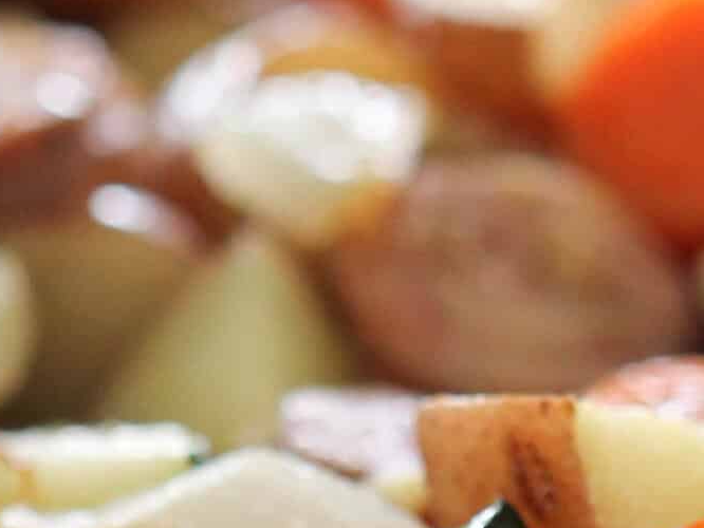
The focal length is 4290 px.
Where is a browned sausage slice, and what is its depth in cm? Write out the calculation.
Pixel: (508, 281)
Edge pixels: (331, 270), (685, 288)
Size in the image = √((685 − 331)² + (288 − 270)²) = 354 px
Actual size ≈ 3.4 cm
Depth = focal length × actual size / size in the image = 4290 × 3.4 / 354 = 41.2 cm
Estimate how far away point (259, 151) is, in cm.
41.1
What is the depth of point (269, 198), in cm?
40.9
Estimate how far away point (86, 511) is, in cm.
37.0
